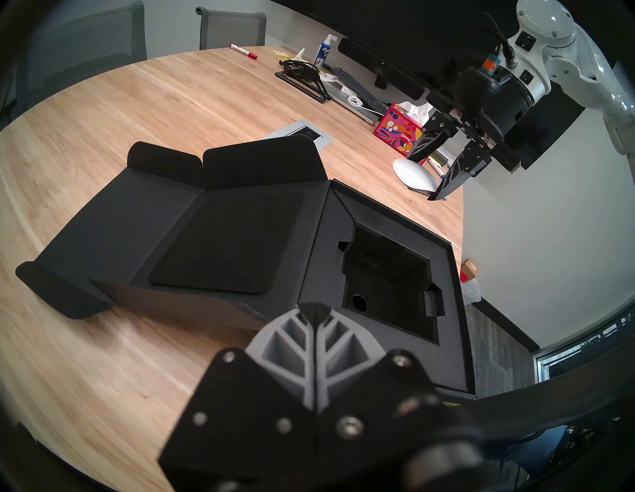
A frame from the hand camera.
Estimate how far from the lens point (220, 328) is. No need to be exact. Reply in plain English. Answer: Point (220, 328) sits 30 cm from the camera.
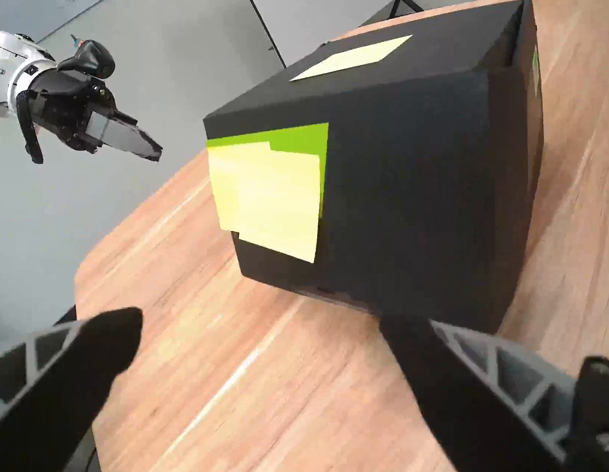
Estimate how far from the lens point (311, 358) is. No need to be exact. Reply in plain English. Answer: Point (311, 358) sits 32 cm from the camera.
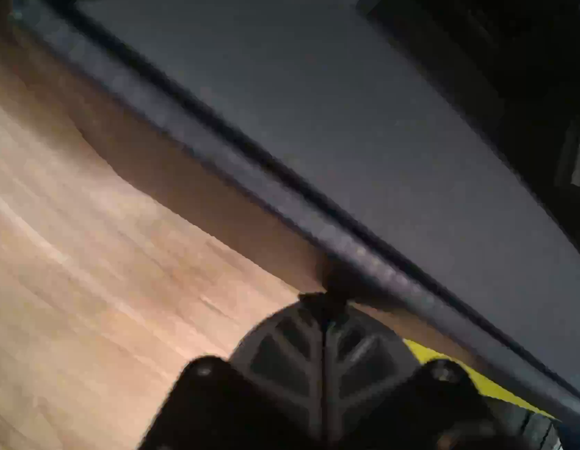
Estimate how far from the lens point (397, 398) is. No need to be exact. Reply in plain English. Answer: Point (397, 398) sits 7 cm from the camera.
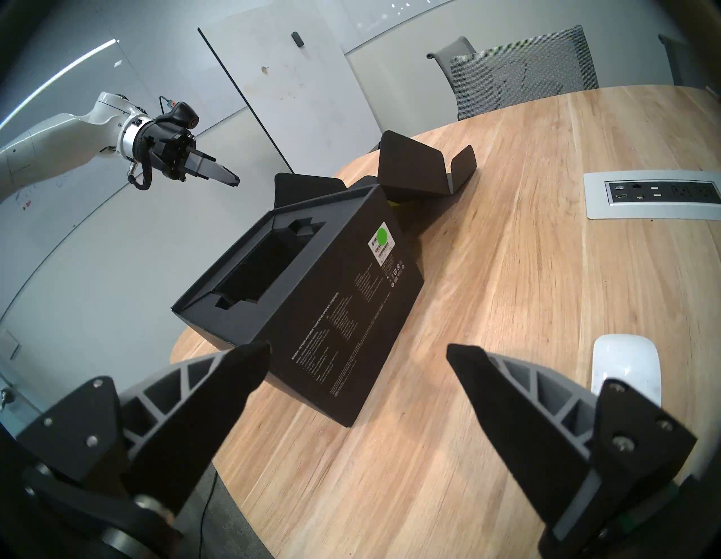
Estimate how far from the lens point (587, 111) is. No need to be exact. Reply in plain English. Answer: Point (587, 111) sits 51 cm from the camera.
